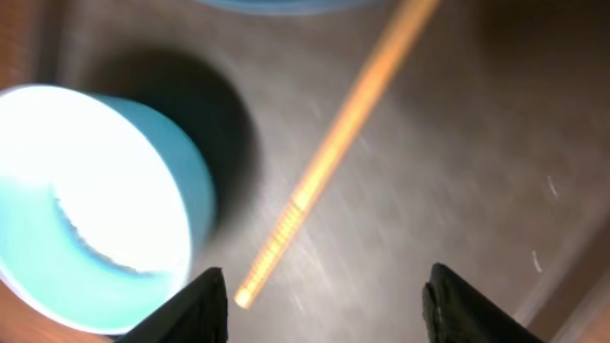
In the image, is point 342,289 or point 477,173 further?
point 342,289

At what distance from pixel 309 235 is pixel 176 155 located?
0.08 meters

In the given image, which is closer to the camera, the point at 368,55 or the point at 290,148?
the point at 368,55

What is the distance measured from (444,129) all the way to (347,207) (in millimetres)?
60

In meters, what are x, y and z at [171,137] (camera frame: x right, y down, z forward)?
(-0.063, -0.016, 0.182)

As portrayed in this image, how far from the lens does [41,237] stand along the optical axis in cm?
21.1

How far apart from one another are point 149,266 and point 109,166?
6.0 centimetres

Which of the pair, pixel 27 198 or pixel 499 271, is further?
pixel 27 198

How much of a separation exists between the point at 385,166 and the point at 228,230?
3.64 inches

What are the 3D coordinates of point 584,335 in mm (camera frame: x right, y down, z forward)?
(133, 78, 176)

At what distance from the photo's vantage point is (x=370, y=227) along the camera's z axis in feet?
0.62

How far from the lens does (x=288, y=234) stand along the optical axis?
20.2 centimetres

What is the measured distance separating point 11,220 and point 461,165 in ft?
0.74

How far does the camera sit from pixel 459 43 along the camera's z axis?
0.16 m

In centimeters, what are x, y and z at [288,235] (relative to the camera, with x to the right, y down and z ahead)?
(-0.8, 3.4, 20.2)

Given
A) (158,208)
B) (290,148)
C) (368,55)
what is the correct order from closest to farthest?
(368,55), (290,148), (158,208)

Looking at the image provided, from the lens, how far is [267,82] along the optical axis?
18.1 cm

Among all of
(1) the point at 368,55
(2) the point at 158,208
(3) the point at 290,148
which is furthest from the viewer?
(2) the point at 158,208

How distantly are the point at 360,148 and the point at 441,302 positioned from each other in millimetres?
104

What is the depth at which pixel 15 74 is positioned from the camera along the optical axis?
0.712 ft

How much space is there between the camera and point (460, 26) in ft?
0.50

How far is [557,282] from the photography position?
17.4cm

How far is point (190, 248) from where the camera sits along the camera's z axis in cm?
16.9
